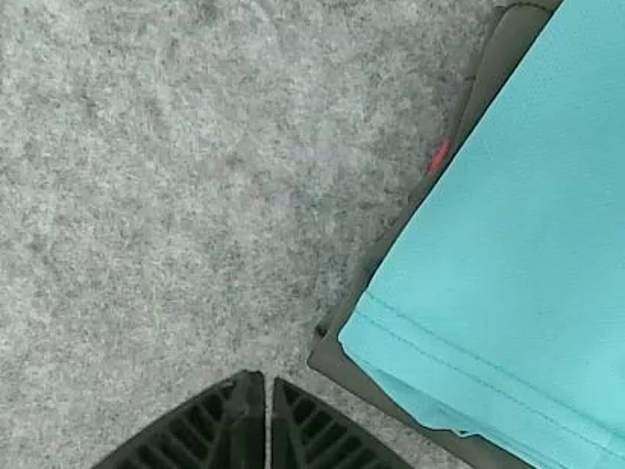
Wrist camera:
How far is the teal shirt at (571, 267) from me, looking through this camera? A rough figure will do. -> About 22 centimeters
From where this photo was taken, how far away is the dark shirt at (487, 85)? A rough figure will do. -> About 22 centimeters
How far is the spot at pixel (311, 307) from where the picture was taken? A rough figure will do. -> About 26 centimeters
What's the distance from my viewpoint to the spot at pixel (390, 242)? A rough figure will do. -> About 24 centimeters
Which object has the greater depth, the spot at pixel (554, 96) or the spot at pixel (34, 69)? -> The spot at pixel (34, 69)
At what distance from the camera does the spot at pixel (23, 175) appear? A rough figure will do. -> About 25 centimeters
